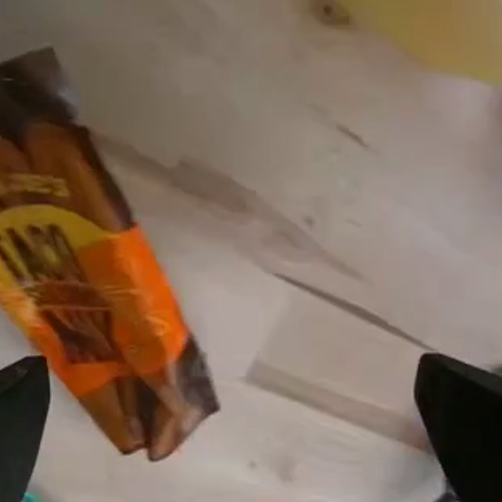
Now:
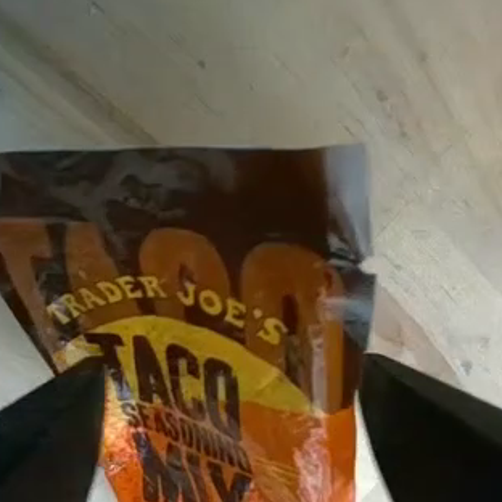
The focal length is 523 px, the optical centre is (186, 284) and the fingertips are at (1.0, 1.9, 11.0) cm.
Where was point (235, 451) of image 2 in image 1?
[93, 293]
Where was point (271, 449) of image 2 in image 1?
[105, 279]
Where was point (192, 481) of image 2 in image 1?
[90, 335]
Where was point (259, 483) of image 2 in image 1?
[114, 311]
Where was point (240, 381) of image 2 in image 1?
[67, 234]
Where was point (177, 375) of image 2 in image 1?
[41, 249]
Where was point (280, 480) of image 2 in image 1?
[121, 301]
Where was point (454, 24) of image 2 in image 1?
out of view
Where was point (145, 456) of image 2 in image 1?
[57, 328]
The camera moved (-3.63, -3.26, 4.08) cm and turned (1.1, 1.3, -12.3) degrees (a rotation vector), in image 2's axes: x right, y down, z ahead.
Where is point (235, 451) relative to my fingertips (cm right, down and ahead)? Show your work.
In image 1: (93, 293)
Lens distortion: small
With the camera's turn undone = (93, 293) rotated by (-1.1, -1.3, 12.3) degrees = (80, 282)
Parallax in y = 282 - 451 = -169 px
Pixels from centre = 282 - 284 = -2 px
Depth = (focal length * move down - pixels from centre * move ahead) / parallax = (523 * (-3.26) - (-2) * 4.08) / (-169) = (-1704.98 - (-8.16)) / (-169) = -1696.82 / (-169) = 10.0 cm
Right of the camera = (x - centre x) * depth / focal length = (235 - 186) * 10.0 / 523 = 0.9 cm
Down from the camera = (y - centre y) * depth / focal length = (451 - 284) * 10.0 / 523 = 3.2 cm
From the fingertips = (right, down, depth) - fingertips = (0.9, 3.2, 10.0) - (1.0, 1.9, 11.0) = (-0.1, 1.3, -1.0) cm
Between the fingers? yes
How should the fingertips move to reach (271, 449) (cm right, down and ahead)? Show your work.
In image 1: (105, 279)
Lens distortion: small
With the camera's turn undone = (105, 279) rotated by (-1.1, -1.3, 12.3) degrees = (95, 270)
Parallax in y = 270 - 449 = -179 px
Pixels from centre = 270 - 284 = -14 px
Depth = (focal length * move down - pixels from centre * move ahead) / parallax = (523 * (-3.26) - (-14) * 4.08) / (-179) = (-1704.98 - (-57.12)) / (-179) = -1647.86 / (-179) = 9.2 cm
Right of the camera = (x - centre x) * depth / focal length = (271 - 186) * 9.2 / 523 = 1.5 cm
Down from the camera = (y - centre y) * depth / focal length = (449 - 284) * 9.2 / 523 = 2.9 cm
From the fingertips = (right, down, depth) - fingertips = (1.5, 2.9, 9.2) - (1.0, 1.9, 11.0) = (0.5, 1.0, -1.8) cm
Between the fingers? yes
